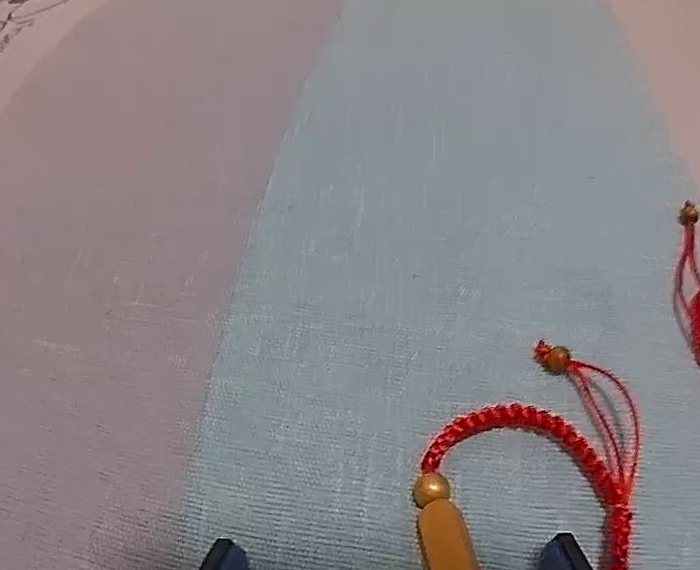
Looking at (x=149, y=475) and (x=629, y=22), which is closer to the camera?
(x=149, y=475)

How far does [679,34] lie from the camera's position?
0.924ft

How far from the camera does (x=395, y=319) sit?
15.2cm

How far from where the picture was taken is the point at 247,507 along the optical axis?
0.12m

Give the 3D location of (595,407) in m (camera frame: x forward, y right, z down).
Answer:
(0.133, 0.060, 0.028)

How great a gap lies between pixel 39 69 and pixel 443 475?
10.70 inches

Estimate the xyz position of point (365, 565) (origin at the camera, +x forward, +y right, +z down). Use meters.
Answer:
(0.113, 0.003, 0.057)

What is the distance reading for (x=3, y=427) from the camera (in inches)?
5.39

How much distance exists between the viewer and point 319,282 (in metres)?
0.16

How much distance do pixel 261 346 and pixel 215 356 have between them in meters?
0.01

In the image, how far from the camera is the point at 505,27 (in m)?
0.26

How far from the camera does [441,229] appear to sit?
172 mm

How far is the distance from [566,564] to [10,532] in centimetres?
12.7

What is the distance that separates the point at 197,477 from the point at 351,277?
66 mm

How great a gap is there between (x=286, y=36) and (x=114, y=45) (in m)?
0.09

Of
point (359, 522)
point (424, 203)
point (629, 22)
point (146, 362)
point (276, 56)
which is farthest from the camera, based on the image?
point (629, 22)

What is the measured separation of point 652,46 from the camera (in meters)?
0.27

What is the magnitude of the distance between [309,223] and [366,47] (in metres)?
0.11

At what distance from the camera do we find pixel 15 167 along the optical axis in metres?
0.21

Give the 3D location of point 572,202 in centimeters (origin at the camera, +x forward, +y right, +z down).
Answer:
(18.1, 7.0, -2.9)

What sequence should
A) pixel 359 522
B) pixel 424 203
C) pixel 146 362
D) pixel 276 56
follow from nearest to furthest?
pixel 359 522 → pixel 146 362 → pixel 424 203 → pixel 276 56

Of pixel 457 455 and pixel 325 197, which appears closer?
pixel 457 455

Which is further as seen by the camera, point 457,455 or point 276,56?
point 276,56
